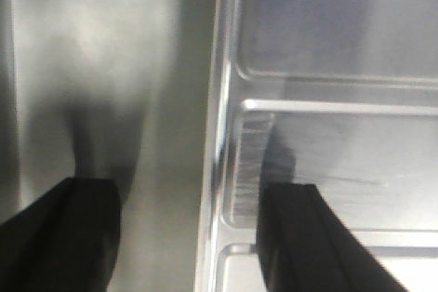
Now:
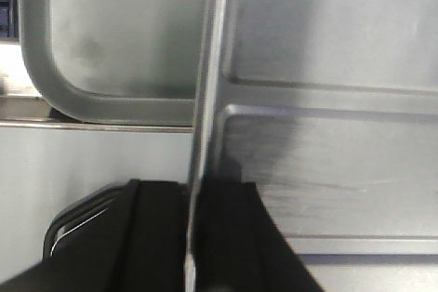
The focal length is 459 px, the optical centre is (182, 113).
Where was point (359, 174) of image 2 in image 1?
[377, 167]
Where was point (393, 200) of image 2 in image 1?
[413, 195]
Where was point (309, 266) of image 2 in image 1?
hidden
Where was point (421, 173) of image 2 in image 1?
out of view
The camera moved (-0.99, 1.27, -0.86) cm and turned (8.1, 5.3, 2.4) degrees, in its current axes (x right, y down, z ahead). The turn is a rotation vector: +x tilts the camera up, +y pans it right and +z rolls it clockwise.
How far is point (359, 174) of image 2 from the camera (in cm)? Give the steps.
In image 1: (377, 167)
Lens distortion: small
Corrected for the turn = (377, 167) rotated by (-8.1, -5.3, -2.4) degrees = (336, 224)
Parallax in y = 224 - 174 = 50 px
Pixels from centre = 224 - 113 = 111 px
Depth = (focal length * move down - pixels from centre * move ahead) / parallax = (459 * 1.27 - 111 * (-0.86)) / 50 = (582.93 - (-95.46)) / 50 = 678.39 / 50 = 13.6 cm
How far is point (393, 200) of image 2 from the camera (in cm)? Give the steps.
In image 1: (413, 195)
Lens distortion: small
Corrected for the turn = (413, 195) rotated by (-8.1, -5.3, -2.4) degrees = (373, 250)
Parallax in y = 250 - 200 = 50 px
Pixels from centre = 250 - 113 = 137 px
Depth = (focal length * move down - pixels from centre * move ahead) / parallax = (459 * 1.27 - 137 * (-0.86)) / 50 = (582.93 - (-117.82)) / 50 = 700.75 / 50 = 14.0 cm
